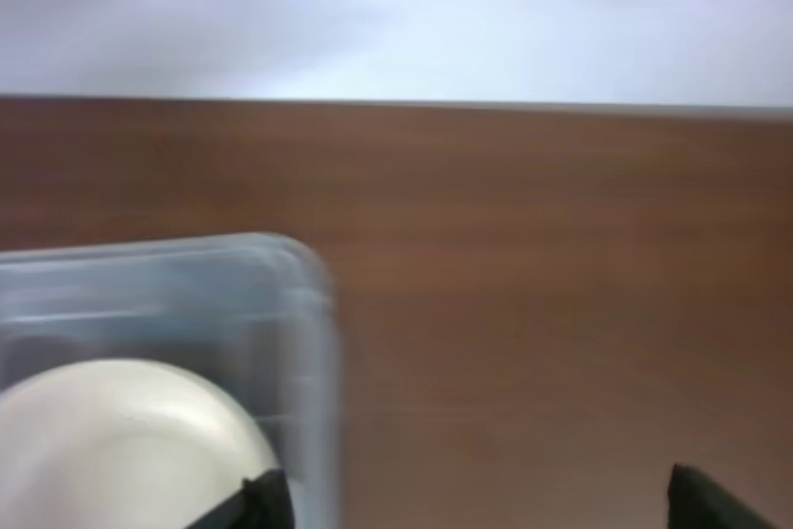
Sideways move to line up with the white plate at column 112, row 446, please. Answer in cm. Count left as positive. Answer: 22.7
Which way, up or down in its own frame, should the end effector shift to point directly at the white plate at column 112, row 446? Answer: down
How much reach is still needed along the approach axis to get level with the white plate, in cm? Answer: 20.0
